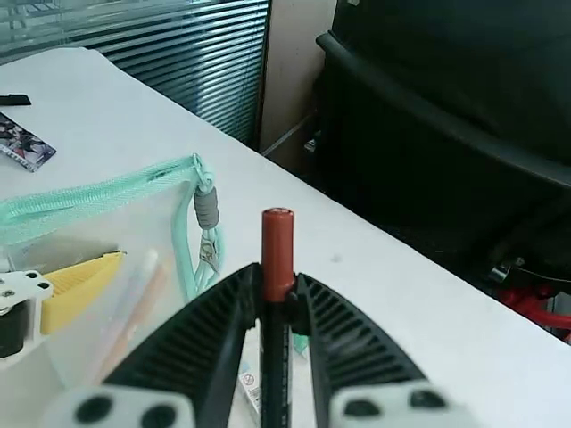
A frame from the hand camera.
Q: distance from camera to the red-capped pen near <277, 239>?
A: 12.7 centimetres
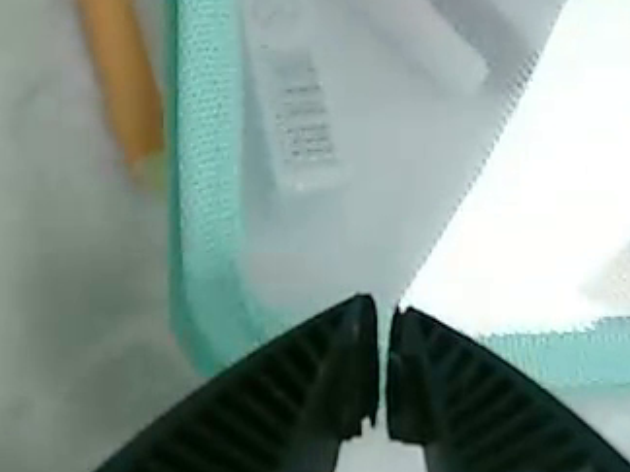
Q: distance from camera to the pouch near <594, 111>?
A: 20.9 centimetres
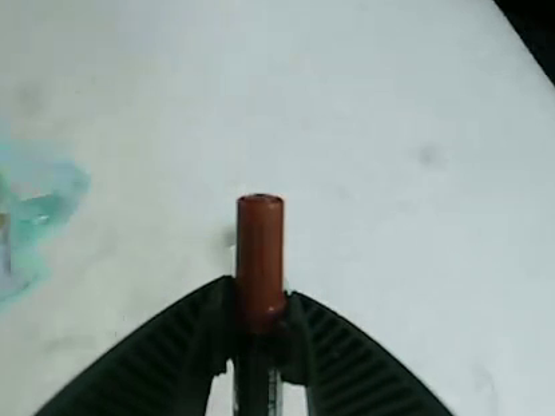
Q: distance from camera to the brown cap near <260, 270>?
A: 12.5 centimetres
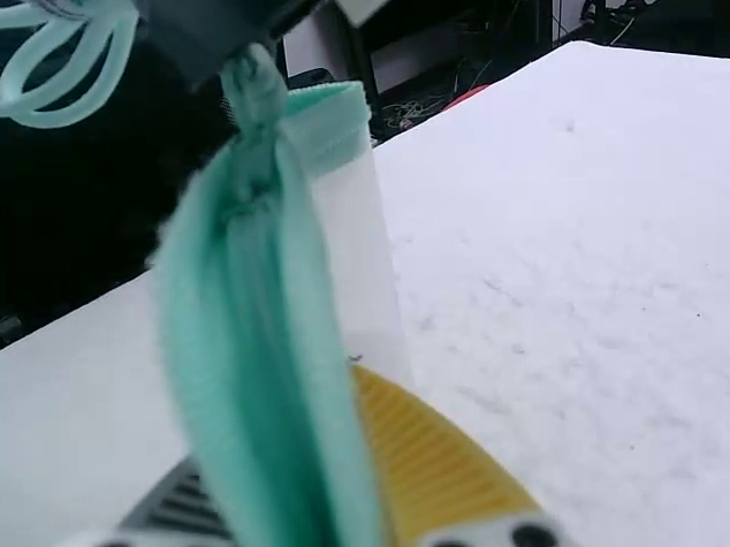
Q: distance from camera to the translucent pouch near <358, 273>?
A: 42.6 centimetres
